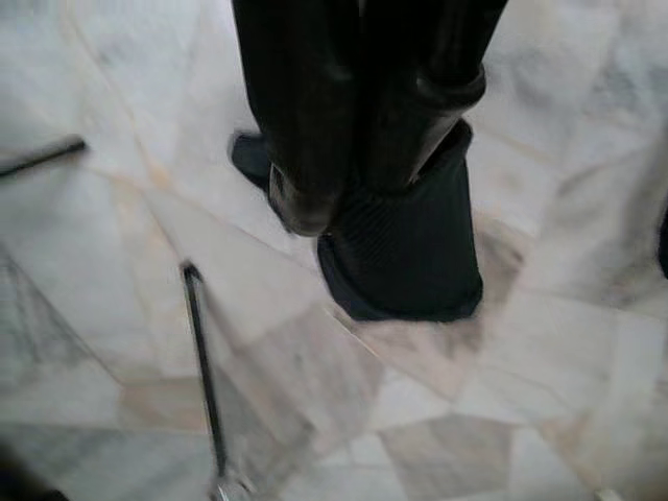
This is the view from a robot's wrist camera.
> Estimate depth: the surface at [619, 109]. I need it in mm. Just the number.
656
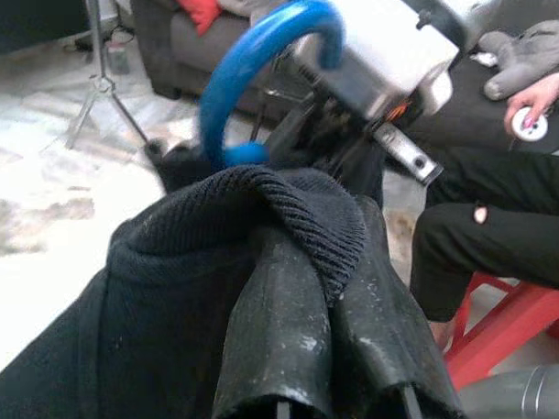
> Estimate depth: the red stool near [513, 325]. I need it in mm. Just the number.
681
